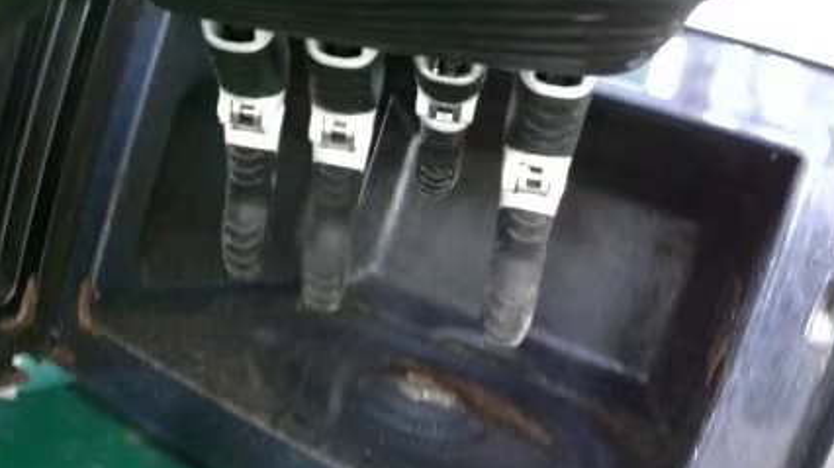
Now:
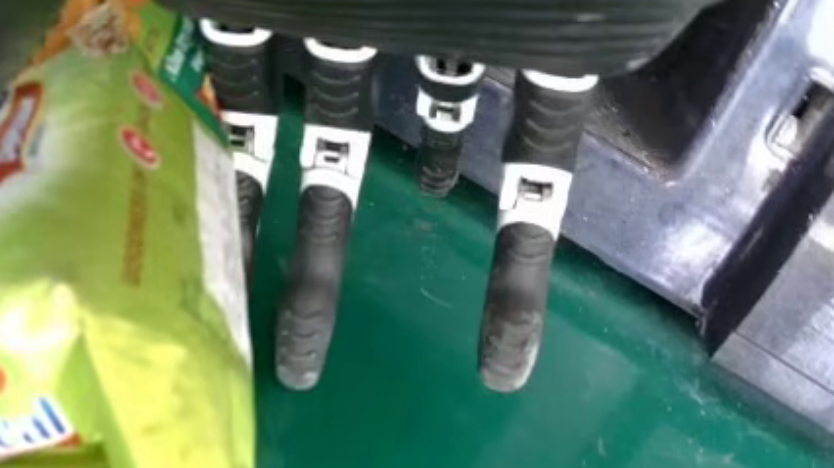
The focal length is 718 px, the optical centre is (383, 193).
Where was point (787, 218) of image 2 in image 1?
out of view
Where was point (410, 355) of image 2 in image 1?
out of view
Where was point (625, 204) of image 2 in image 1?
out of view
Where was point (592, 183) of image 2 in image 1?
out of view
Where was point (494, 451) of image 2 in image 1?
out of view
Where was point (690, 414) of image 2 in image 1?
out of view
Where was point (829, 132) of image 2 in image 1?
out of view
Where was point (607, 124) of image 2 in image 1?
out of view
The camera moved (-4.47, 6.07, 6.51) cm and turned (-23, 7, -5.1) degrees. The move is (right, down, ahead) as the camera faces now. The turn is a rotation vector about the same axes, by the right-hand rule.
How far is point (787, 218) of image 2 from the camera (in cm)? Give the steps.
In image 1: out of view, so can't triangulate
Estimated depth ≈ 20.0 cm
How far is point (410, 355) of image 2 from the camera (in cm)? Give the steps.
In image 1: out of view, so can't triangulate
Estimated depth ≈ 17.3 cm
